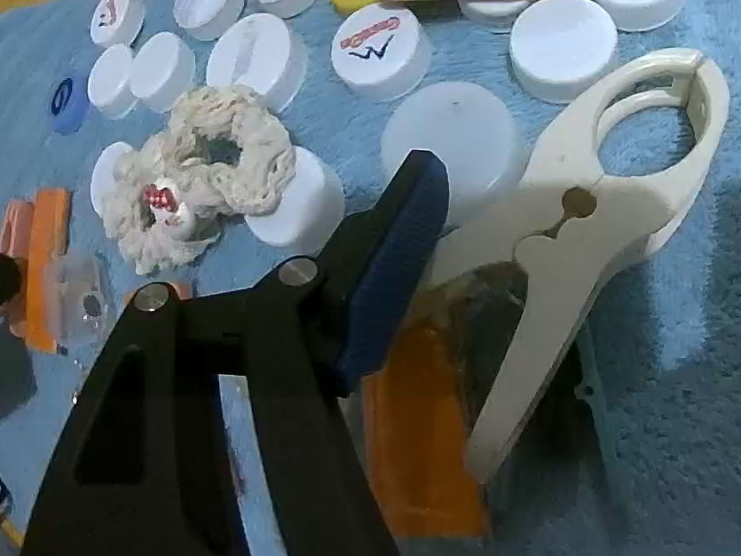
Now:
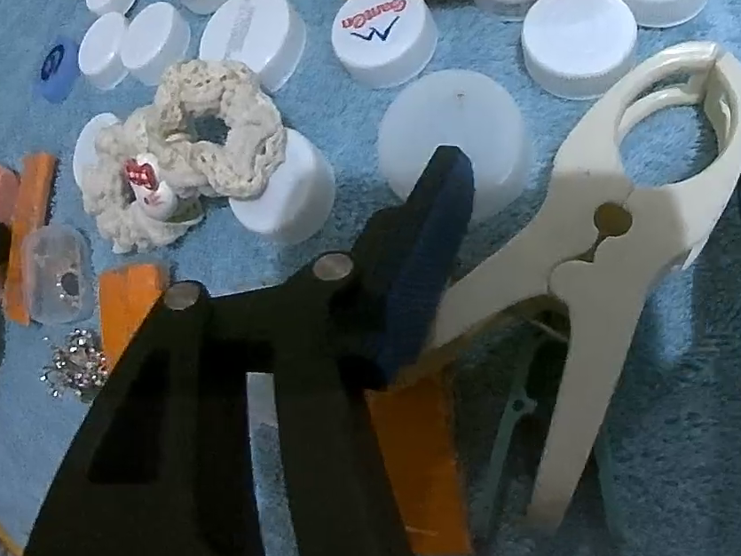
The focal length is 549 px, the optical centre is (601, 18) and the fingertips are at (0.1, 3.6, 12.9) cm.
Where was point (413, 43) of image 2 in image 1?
[409, 59]
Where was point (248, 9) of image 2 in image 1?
[250, 35]
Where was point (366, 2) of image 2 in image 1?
[362, 22]
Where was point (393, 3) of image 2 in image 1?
[387, 21]
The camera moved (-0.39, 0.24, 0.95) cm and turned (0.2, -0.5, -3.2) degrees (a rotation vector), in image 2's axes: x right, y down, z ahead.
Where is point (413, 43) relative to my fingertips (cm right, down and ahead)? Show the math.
Match in image 1: (409, 59)
Lens distortion: small
Corrected for the turn = (409, 59) rotated by (-0.2, 0.5, 3.2) degrees = (412, 50)
Disparity in y = 50 - 43 = 7 px, too small to triangulate
Depth by eye ≈ 14.6 cm
Right of the camera ≈ -5.2 cm
Down from the camera ≈ 0.7 cm
Offset = (right, down, depth) - fingertips = (-5.2, 0.7, 14.6) - (0.1, 3.6, 12.9) = (-5.3, -2.9, 1.7) cm
Would closing now pinch that exact spot? no
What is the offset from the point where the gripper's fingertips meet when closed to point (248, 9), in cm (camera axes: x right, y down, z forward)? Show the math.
Match in image 1: (250, 35)
Lens distortion: too large to triangulate
Depth by eye ≈ 15.5 cm
Right of the camera ≈ -11.7 cm
Down from the camera ≈ -0.3 cm
Offset = (right, down, depth) - fingertips = (-11.7, -0.3, 15.5) - (0.1, 3.6, 12.9) = (-11.8, -3.9, 2.6) cm
Would closing now pinch that exact spot? no
